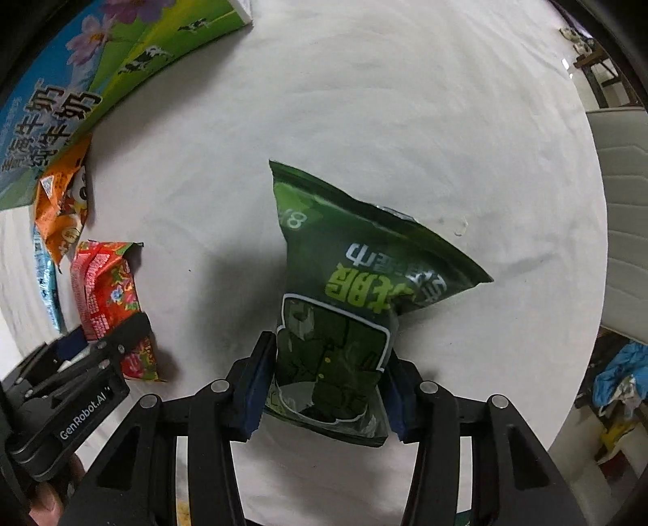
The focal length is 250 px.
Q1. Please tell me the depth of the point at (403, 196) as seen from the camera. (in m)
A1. 0.108

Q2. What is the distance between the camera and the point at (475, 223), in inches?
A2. 4.2

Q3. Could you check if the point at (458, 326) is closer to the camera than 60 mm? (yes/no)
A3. no

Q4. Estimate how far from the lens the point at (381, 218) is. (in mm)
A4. 79

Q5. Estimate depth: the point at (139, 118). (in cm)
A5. 11.2

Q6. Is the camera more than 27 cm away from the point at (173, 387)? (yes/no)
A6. no

